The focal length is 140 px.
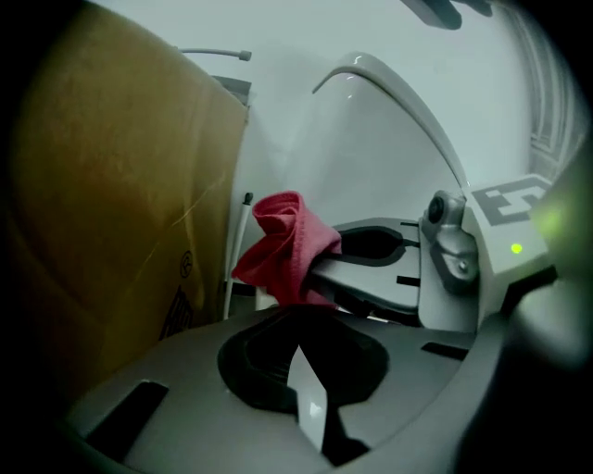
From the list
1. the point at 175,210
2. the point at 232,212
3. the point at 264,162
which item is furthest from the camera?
the point at 232,212

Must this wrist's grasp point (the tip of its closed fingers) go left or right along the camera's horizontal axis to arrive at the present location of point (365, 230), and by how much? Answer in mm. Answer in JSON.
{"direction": "right", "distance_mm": 54}

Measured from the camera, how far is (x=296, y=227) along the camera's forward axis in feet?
0.282

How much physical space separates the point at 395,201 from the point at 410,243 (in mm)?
410

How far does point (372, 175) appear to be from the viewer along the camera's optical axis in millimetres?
338

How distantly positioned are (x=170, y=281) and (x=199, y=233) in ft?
0.274

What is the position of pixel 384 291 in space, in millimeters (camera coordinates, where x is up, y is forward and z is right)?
(-30, 65, 47)

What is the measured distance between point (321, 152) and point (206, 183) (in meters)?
0.255

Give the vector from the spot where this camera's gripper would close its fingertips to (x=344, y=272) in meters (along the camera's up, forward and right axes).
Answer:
(0.030, -0.024, 0.022)

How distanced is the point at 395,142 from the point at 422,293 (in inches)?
16.16

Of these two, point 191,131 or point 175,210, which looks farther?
point 175,210

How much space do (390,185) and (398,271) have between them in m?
0.405

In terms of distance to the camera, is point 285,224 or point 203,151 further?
point 203,151

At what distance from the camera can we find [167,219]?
0.290ft

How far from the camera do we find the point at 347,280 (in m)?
0.080

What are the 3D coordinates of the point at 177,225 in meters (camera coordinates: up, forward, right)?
(0.010, 0.108, -0.112)

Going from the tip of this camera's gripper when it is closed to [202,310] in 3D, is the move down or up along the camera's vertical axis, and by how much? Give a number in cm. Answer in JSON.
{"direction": "down", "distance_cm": 8.9}

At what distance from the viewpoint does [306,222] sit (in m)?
0.091

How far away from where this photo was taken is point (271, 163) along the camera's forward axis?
293mm

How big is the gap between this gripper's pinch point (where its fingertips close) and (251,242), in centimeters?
33.2

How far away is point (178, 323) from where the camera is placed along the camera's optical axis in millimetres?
118

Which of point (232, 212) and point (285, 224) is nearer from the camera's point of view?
point (285, 224)

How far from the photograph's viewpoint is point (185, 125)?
65mm

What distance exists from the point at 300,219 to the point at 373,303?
6.5 cm

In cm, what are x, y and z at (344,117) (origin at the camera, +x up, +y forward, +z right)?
(26.3, 24.5, 10.4)

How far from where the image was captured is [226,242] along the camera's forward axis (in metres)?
0.392

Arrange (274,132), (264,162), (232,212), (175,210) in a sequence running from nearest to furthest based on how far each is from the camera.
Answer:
(175,210)
(274,132)
(264,162)
(232,212)
